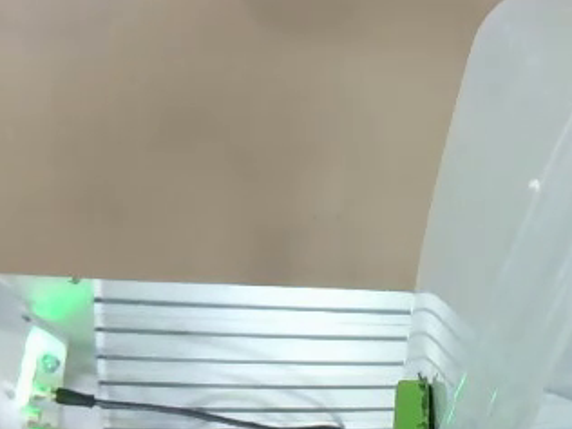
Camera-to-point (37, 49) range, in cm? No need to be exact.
30 cm

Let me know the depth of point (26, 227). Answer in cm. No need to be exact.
35 cm

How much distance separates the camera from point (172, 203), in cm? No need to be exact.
35 cm

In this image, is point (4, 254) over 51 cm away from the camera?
No

